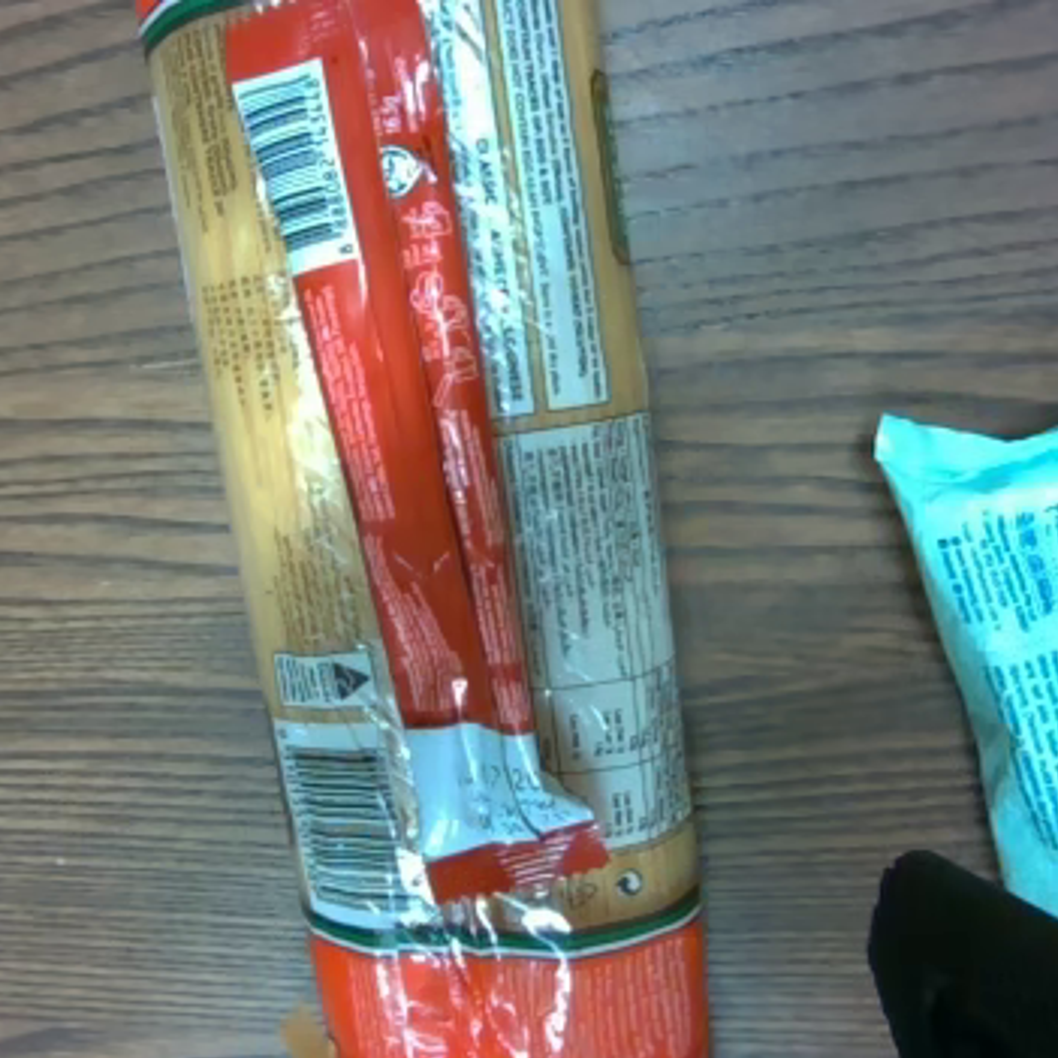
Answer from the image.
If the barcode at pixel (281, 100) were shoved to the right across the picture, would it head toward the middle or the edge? the middle
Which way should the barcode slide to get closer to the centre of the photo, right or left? right
